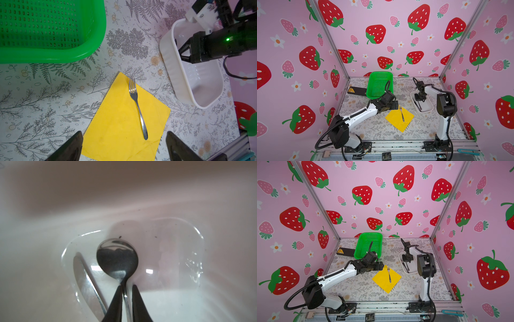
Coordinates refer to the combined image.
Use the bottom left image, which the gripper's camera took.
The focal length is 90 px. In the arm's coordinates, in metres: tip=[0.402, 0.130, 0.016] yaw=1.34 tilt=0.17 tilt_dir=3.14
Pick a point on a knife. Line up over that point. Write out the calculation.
Knife: pixel (86, 283)
Going straight down, the gripper lands at: (126, 291)
Offset right in the picture ≈ -0.043 m
Offset up in the picture ≈ 0.006 m
Picture right, in the arm's axes = (cos(yaw), sin(yaw)) = (cos(1.34), sin(1.34)) = (0.229, 0.973)
Picture up, in the arm's axes = (-sin(yaw), cos(yaw)) = (-0.973, 0.229)
Move = offset right × picture right + offset up × picture up = -0.043 × (0.229, 0.973) + 0.006 × (-0.973, 0.229) = (-0.016, -0.040) m
Goal = tip + move = (0.402, 0.130) + (-0.016, -0.040) = (0.386, 0.090) m
Length of the move = √((-0.016)² + (-0.040)²) = 0.043 m
Lined up already (within 0.02 m)? 0.043 ≥ 0.02, so no
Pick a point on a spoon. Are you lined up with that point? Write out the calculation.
Spoon: pixel (117, 258)
Going straight down, the gripper lands at: (126, 291)
Offset right in the picture ≈ -0.008 m
Offset up in the picture ≈ 0.037 m
Picture right, in the arm's axes = (cos(yaw), sin(yaw)) = (cos(1.34), sin(1.34)) = (0.229, 0.973)
Picture up, in the arm's axes = (-sin(yaw), cos(yaw)) = (-0.973, 0.229)
Move = offset right × picture right + offset up × picture up = -0.008 × (0.229, 0.973) + 0.037 × (-0.973, 0.229) = (-0.038, 0.001) m
Goal = tip + move = (0.402, 0.130) + (-0.038, 0.001) = (0.364, 0.131) m
Length of the move = √((-0.038)² + 0.001²) = 0.038 m
Lined up (within 0.02 m)? 0.038 ≥ 0.02, so no
